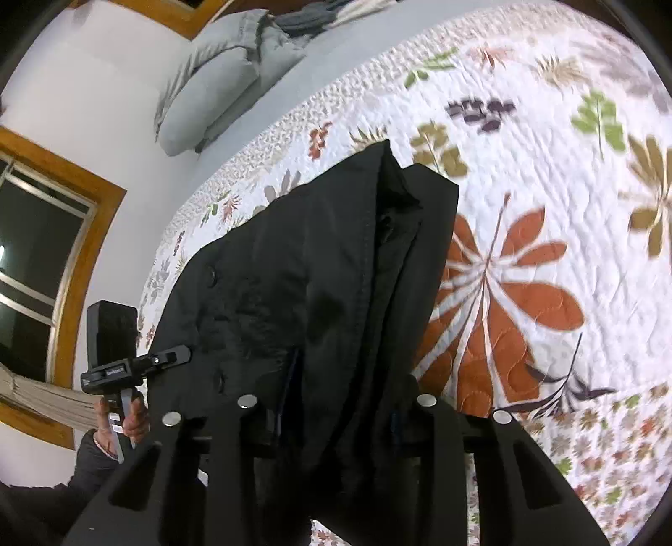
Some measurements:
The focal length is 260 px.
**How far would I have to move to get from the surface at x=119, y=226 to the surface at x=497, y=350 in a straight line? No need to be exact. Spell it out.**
one thousand eight hundred seventy-three millimetres

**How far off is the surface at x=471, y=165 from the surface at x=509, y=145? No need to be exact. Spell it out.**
forty-three millimetres

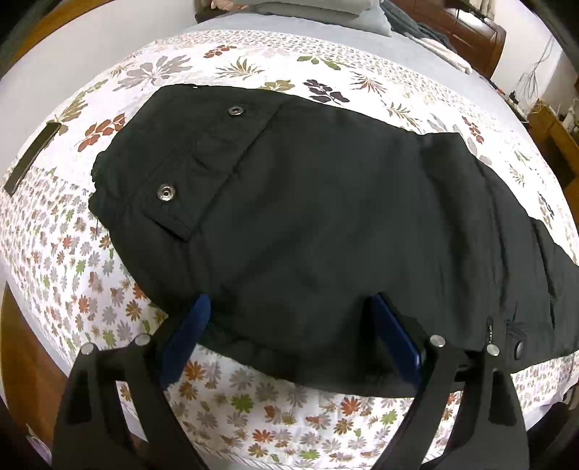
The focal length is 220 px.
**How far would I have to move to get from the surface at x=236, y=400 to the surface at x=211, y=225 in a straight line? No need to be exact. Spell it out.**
one hundred seven millimetres

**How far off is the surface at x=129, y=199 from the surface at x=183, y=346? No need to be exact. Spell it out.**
one hundred five millimetres

